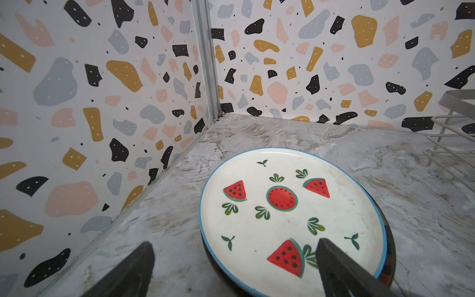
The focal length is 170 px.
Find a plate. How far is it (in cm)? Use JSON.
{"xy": [292, 201], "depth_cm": 21.7}
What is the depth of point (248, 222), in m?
0.197
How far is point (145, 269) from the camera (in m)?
0.085
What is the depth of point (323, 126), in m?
0.421
